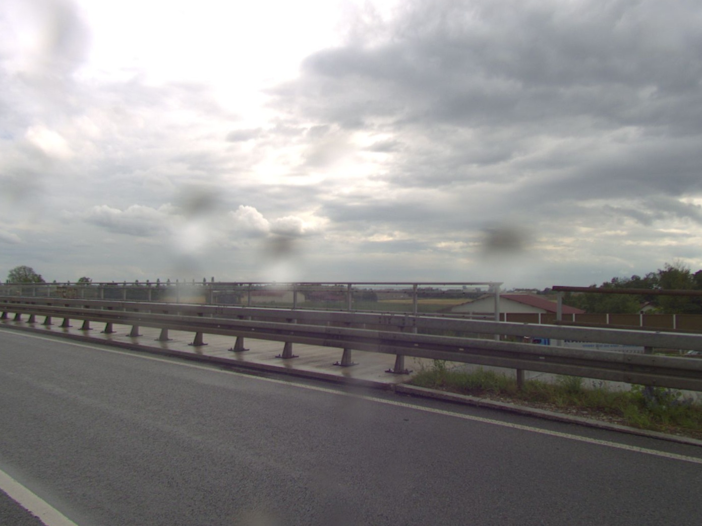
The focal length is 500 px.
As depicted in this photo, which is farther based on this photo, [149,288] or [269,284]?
[149,288]

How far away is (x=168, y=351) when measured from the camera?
9.66 m

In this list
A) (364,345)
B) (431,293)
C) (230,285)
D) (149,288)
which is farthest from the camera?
(149,288)

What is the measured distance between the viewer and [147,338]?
40.0ft

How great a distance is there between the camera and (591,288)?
349 inches

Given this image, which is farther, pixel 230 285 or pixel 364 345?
pixel 230 285

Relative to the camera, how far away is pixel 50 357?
9.44 metres

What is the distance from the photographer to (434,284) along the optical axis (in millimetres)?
10652

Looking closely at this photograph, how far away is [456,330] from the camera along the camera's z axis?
6.82m

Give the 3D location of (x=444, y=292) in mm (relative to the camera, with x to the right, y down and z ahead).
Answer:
(1918, 607, 10585)

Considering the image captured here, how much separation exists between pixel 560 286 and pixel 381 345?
389cm

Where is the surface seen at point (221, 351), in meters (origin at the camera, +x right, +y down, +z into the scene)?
(-2.51, 1.66, 9.56)

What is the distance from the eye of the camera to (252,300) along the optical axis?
14154 mm

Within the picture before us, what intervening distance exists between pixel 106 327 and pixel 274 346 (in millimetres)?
7518

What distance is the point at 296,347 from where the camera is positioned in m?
10.2

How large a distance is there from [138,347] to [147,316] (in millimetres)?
926

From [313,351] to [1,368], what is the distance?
5448mm

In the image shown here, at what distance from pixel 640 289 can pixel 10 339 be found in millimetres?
14199

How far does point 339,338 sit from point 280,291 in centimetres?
596

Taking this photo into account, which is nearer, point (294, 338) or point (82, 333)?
point (294, 338)

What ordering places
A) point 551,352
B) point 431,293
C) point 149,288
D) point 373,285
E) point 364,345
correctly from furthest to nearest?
point 149,288 > point 373,285 > point 431,293 > point 364,345 > point 551,352

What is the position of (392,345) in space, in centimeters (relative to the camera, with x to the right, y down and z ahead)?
(58, 114, 713)

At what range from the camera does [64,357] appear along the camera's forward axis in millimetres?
9496
